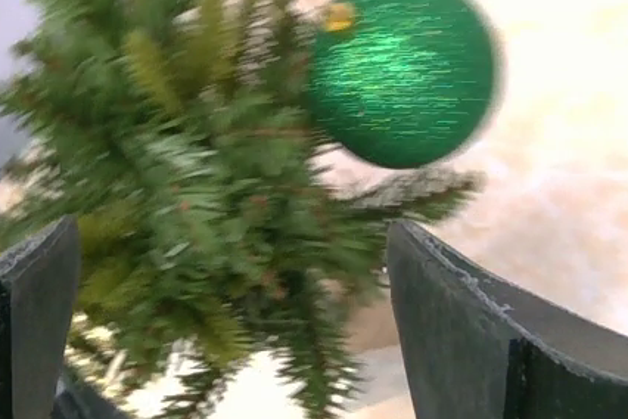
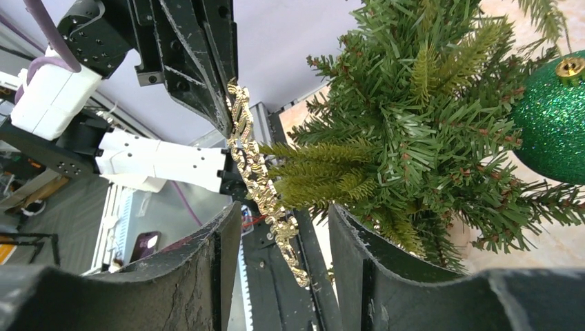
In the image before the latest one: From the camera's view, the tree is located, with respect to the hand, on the left.
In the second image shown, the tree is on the right.
